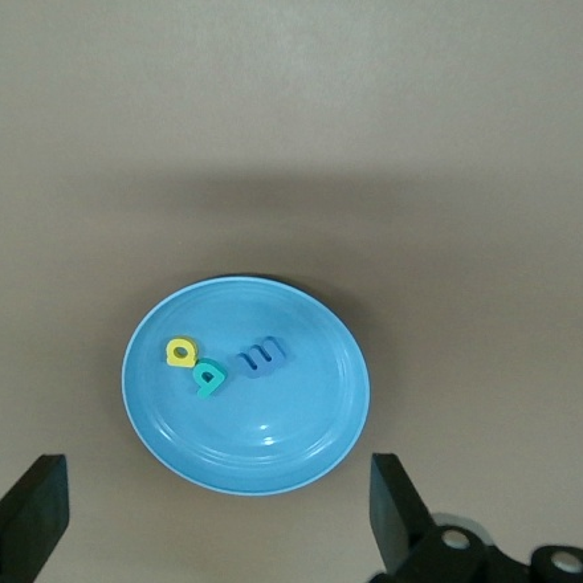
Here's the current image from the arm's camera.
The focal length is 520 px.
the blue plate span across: 194 millimeters
